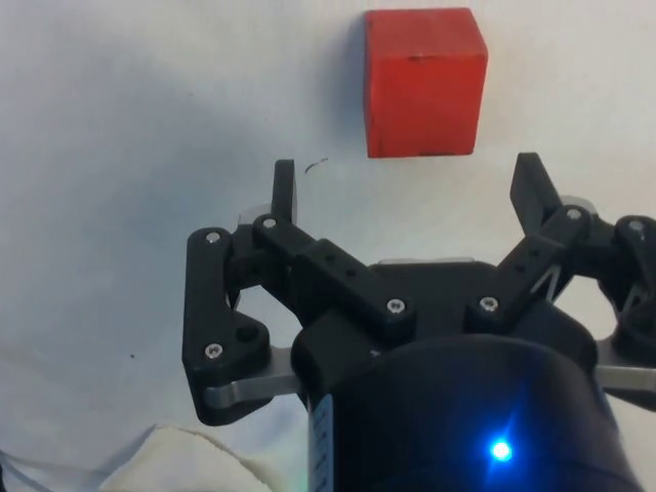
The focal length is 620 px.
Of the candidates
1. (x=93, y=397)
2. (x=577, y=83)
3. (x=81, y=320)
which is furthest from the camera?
(x=93, y=397)

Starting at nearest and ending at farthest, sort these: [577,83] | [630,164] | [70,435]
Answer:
[577,83] → [630,164] → [70,435]

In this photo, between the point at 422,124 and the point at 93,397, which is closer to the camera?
the point at 422,124

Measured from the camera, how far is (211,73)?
1.040 ft

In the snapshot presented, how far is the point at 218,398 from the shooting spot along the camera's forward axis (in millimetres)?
146

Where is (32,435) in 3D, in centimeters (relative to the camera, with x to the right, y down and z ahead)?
(-25.0, 14.9, 52.8)

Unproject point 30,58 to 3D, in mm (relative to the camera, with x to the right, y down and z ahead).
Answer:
(-149, -99, 312)

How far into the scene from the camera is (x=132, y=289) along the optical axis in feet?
1.368

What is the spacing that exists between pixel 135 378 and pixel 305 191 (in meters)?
0.220

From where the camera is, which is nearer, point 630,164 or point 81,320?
point 630,164

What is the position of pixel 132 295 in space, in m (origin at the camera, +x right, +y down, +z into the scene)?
(-0.132, 0.026, 0.421)

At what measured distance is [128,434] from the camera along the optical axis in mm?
527

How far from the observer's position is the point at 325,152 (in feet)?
1.139

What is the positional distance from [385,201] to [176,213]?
0.126m

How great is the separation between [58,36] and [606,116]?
0.282 metres

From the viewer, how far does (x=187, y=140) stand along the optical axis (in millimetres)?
343

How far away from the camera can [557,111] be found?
332 millimetres

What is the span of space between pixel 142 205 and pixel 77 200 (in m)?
0.038

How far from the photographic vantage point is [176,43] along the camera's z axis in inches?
12.09

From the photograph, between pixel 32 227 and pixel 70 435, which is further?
pixel 70 435

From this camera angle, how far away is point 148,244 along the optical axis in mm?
392

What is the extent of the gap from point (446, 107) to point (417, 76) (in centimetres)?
2.0

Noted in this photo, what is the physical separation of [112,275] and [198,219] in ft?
0.253
